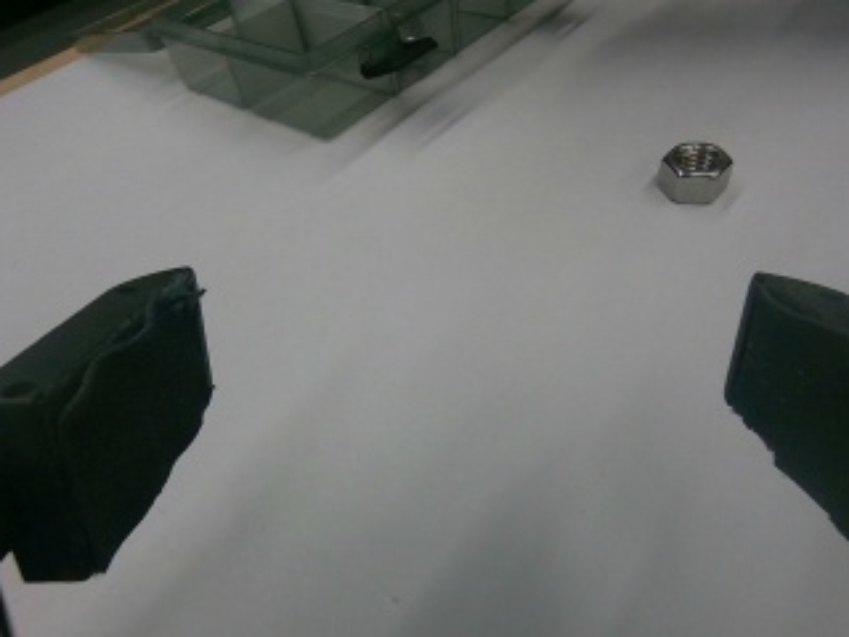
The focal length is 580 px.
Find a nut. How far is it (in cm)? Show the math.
Position in the image: (693, 171)
Edge pixels: (659, 173), (730, 173)
Apparent size = 730 - 659 = 71 px
Physical size ~ 2.3 cm
Depth = focal length * physical size / apparent size = 580 * 2.3 / 71 = 18.8 cm
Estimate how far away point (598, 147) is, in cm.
23.8
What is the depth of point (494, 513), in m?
0.139
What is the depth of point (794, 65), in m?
0.261
